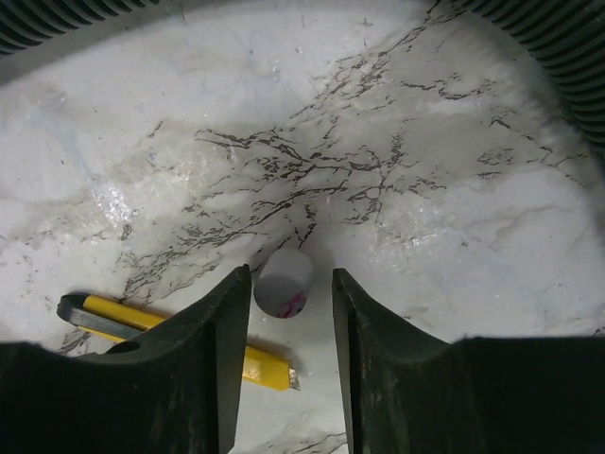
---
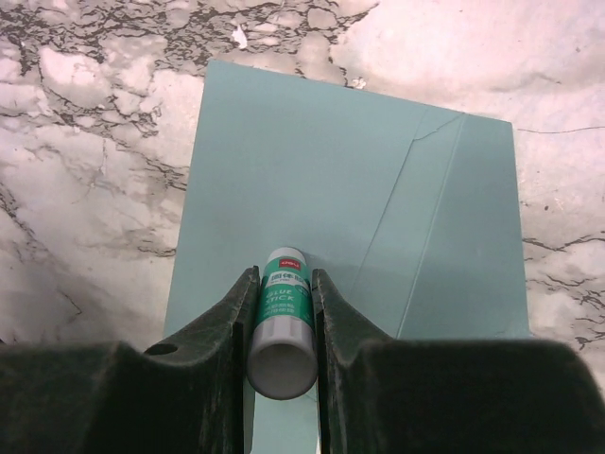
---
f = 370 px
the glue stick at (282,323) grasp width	0.017 meters
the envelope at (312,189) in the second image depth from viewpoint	0.163 meters
